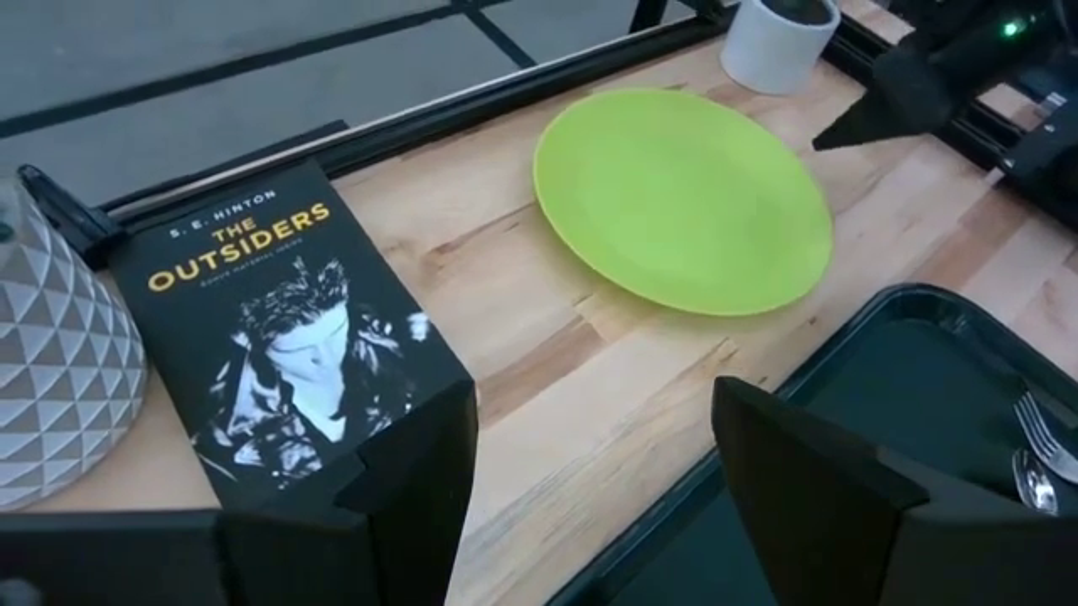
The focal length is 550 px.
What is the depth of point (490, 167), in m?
0.456
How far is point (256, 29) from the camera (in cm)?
208.3
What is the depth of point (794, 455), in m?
0.076
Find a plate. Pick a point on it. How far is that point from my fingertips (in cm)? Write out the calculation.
Where the fingertips would meet: pixel (594, 404), depth ≈ 11.0 cm
Plate: pixel (683, 201), depth ≈ 46.6 cm
Ahead = object depth - fingertip depth = 46.6 - 11.0 = 35.6 cm
Right of the fingertips ≈ 10.9 cm
Down from the fingertips ≈ -11.2 cm
Distance = sqrt(ahead^2 + right^2 + down^2) = sqrt(35.6^2 + 10.9^2 + (-11.2)^2) = 38.9 cm
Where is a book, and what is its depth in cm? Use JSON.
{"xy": [277, 329], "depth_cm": 33.0}
